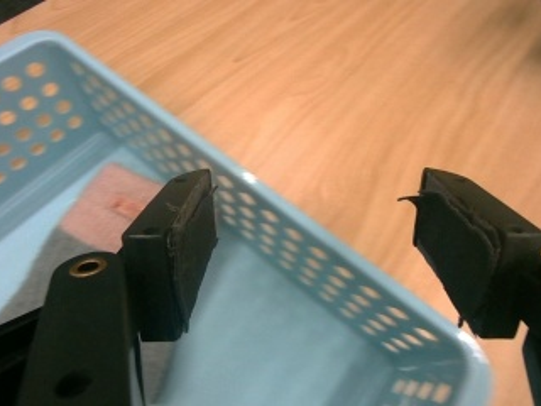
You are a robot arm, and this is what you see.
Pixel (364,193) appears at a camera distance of 269 mm.
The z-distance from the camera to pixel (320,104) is 307 mm.
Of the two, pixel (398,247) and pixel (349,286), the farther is pixel (398,247).
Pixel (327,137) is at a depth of 291 mm.
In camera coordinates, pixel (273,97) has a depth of 309 mm.
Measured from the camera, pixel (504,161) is 282 mm away.
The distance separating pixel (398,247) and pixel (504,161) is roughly 123 mm.
